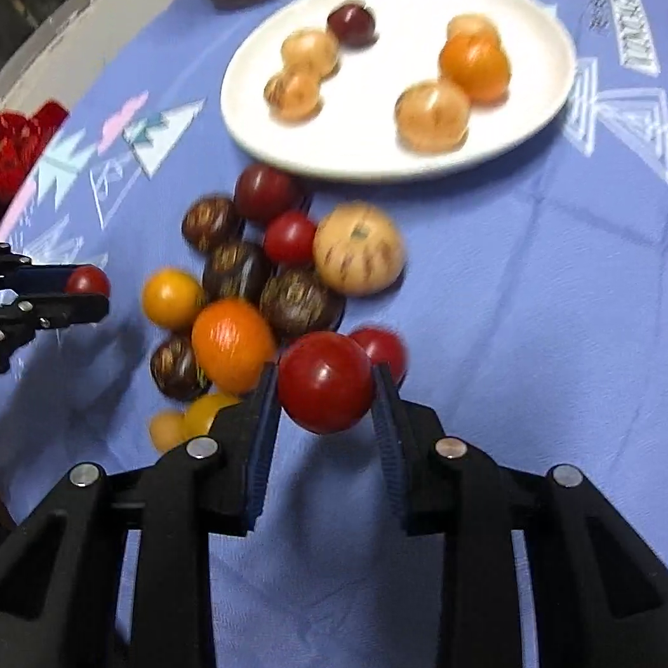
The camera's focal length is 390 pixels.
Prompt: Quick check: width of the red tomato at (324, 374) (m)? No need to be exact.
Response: 0.03 meters

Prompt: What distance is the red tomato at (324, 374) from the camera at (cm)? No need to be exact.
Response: 11 centimeters

